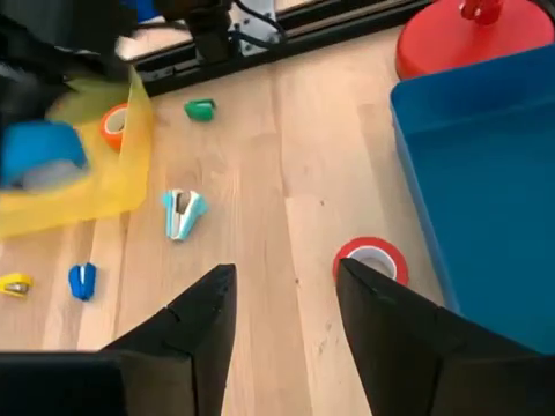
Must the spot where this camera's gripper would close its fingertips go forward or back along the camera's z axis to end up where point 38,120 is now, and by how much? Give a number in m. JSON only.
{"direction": "forward", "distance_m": 0.128}

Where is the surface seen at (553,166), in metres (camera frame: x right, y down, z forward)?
(0.246, -0.037, 0.352)

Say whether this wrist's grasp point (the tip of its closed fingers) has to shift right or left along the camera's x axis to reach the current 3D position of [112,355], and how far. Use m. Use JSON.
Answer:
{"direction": "left", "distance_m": 0.018}

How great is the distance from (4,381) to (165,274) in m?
0.371

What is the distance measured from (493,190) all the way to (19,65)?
38.8 cm

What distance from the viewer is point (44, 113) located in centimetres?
23.9

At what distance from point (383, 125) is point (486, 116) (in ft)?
0.321

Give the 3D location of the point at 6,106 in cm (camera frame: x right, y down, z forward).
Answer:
(-16.8, -6.3, 21.9)

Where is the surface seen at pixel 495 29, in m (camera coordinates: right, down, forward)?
(0.224, -0.184, 0.402)

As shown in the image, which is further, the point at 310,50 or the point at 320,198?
the point at 310,50

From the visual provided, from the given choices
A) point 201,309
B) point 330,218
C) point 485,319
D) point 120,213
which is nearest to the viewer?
point 201,309

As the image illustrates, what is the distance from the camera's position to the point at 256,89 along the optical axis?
1.600 feet

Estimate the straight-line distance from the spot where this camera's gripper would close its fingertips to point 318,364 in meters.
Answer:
0.237

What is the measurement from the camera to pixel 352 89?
0.450m

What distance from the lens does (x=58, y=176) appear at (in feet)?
0.838

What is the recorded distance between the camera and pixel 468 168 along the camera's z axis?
0.369 m

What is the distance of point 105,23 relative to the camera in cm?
20.2

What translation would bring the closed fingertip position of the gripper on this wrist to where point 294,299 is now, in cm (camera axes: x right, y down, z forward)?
(1.2, 6.5, 23.7)

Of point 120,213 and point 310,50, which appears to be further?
point 310,50

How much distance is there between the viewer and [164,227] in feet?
1.368

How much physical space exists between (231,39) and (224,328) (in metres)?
0.485

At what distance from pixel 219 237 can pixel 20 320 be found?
25.0 cm

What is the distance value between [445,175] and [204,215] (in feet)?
0.818

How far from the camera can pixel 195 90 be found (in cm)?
51.5

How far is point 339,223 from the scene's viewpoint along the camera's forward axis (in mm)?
373

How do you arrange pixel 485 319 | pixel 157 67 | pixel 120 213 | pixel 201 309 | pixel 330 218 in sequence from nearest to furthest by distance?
pixel 201 309, pixel 485 319, pixel 330 218, pixel 120 213, pixel 157 67

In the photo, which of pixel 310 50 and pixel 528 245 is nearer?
pixel 528 245
